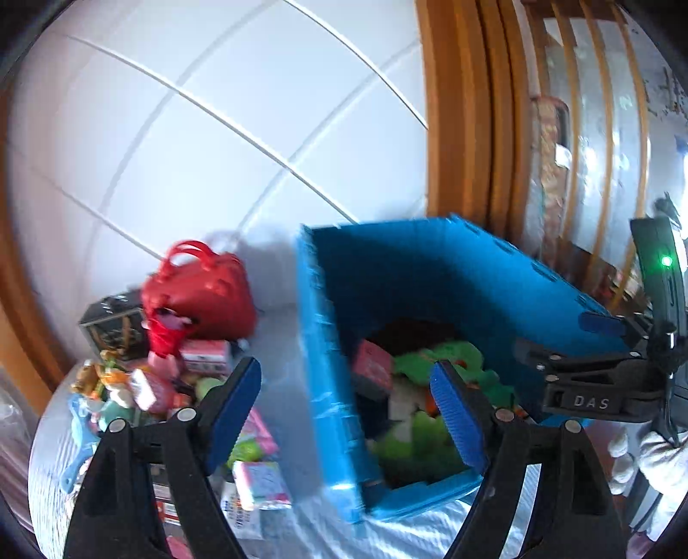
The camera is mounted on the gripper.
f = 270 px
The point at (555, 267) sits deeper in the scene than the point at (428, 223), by 49 centimeters.
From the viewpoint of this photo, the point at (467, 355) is 51 centimeters away.
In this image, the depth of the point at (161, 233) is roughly 60 centimeters.
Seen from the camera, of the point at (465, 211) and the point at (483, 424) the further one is the point at (465, 211).
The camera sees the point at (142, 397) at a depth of 38 centimeters.
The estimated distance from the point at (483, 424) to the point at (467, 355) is 50 centimeters.
